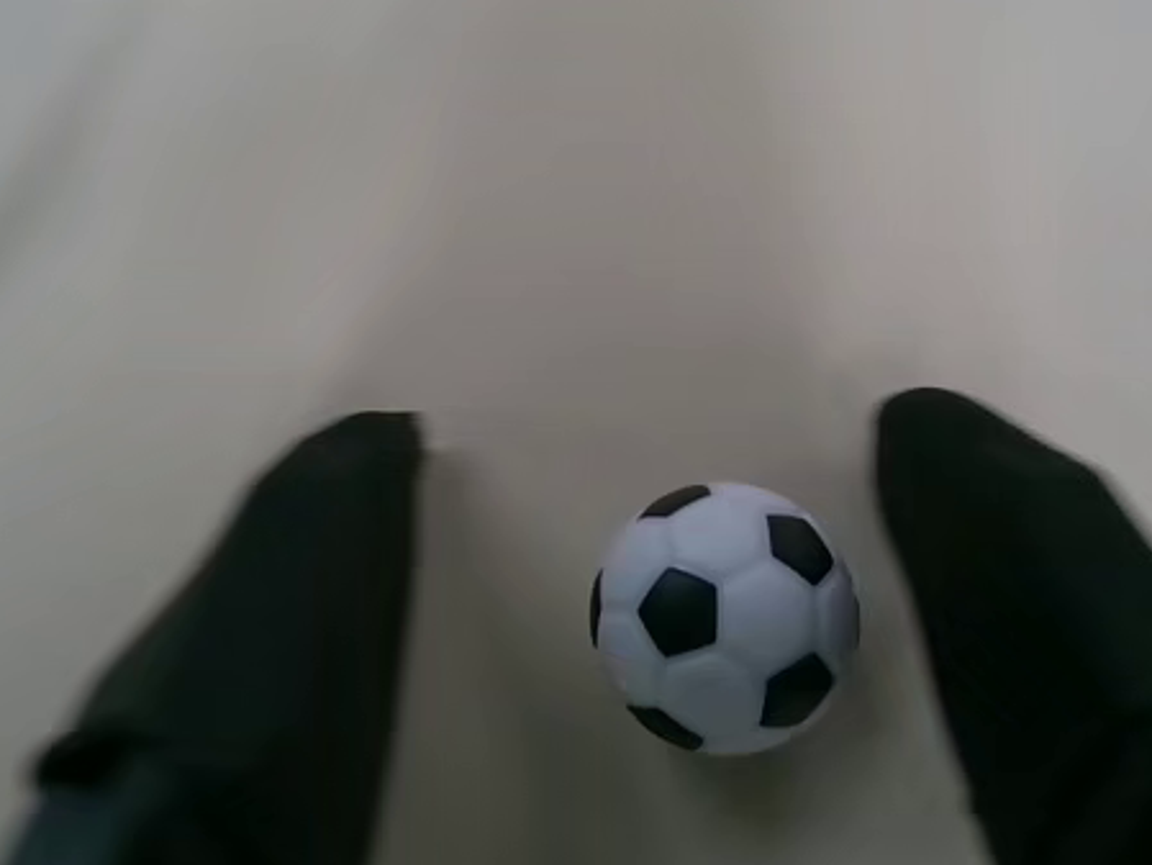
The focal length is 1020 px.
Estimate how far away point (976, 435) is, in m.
0.089
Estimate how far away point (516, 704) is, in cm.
8.8
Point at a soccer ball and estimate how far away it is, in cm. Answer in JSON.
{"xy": [724, 614], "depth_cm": 8.2}
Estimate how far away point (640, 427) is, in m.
0.105
